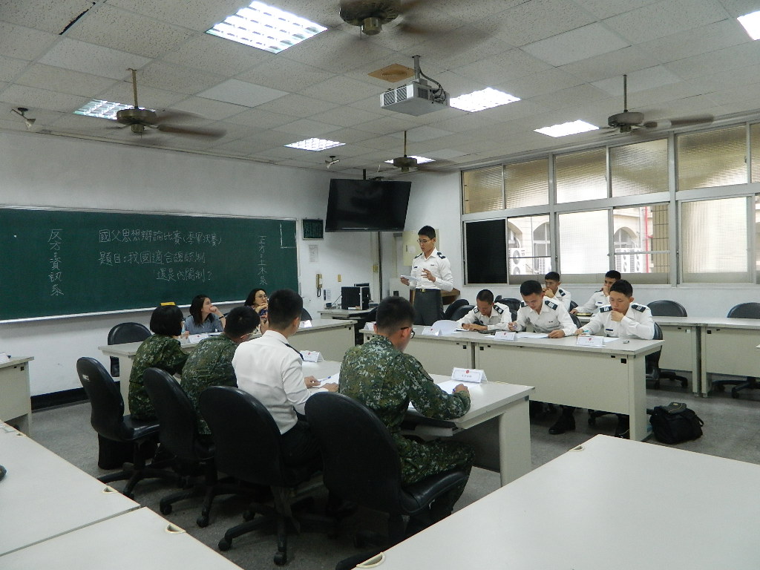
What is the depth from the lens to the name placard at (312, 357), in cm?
419.6
